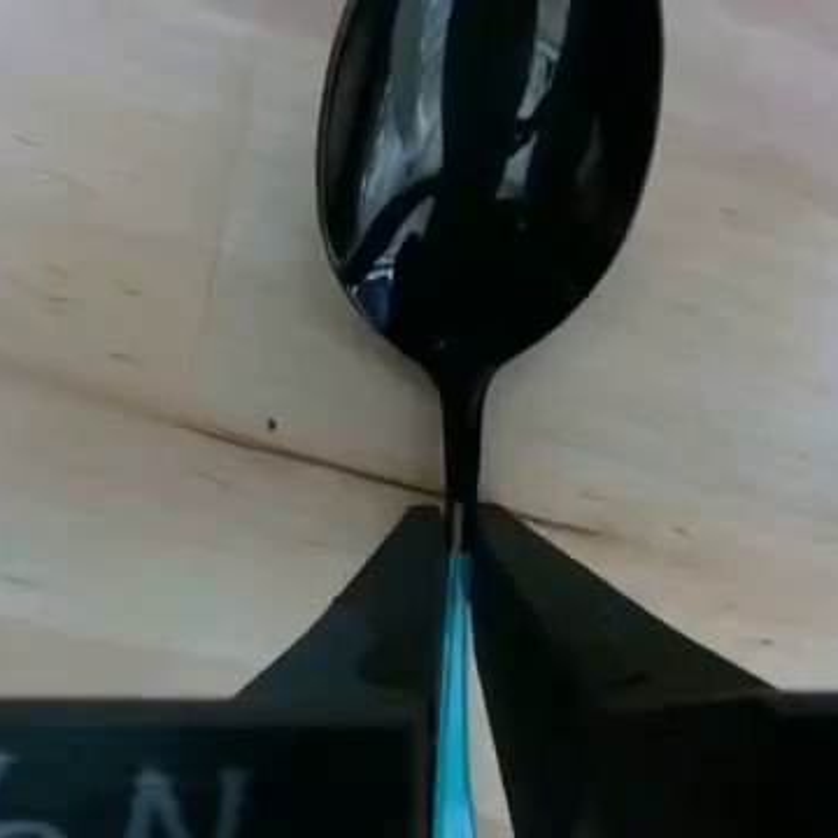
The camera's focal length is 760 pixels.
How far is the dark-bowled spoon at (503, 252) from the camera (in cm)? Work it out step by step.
True span ≈ 3.2 cm
Endpoints: (327, 252), (618, 252)
Apparent span = 618 - 327 = 291 px
Distance from the camera = focal length · true span / apparent span = 760 · 3.2 / 291 = 8.4 cm
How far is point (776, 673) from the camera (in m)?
0.121
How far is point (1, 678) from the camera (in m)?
0.117
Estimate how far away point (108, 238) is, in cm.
8.8
